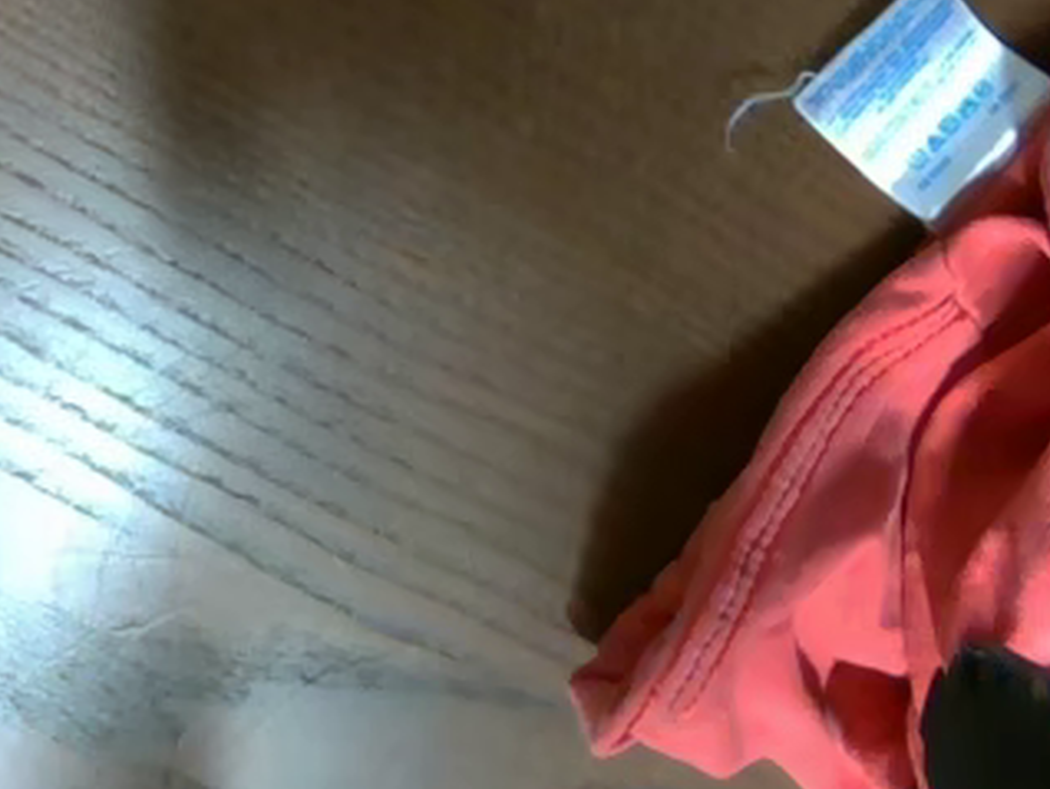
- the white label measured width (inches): 1.3
